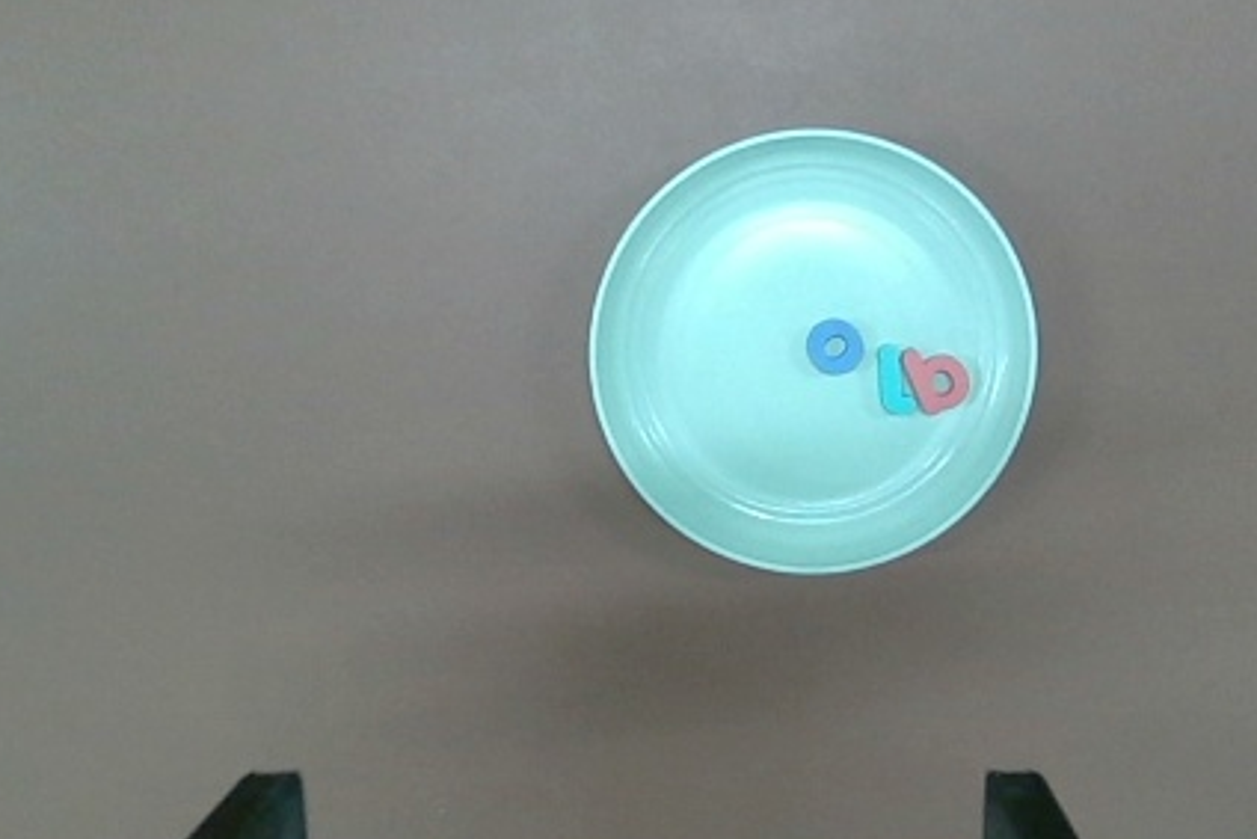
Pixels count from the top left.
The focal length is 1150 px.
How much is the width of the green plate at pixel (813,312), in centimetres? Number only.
19.6
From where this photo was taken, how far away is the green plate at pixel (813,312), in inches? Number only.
20.7
